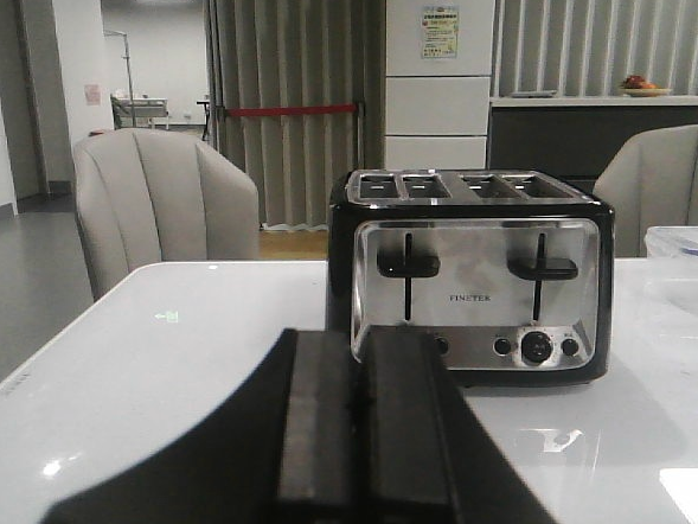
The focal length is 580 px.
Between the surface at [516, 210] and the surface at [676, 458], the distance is 225 mm.
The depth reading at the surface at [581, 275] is 503 mm.
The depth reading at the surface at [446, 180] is 639 mm.
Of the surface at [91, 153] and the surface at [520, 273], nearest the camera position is the surface at [520, 273].
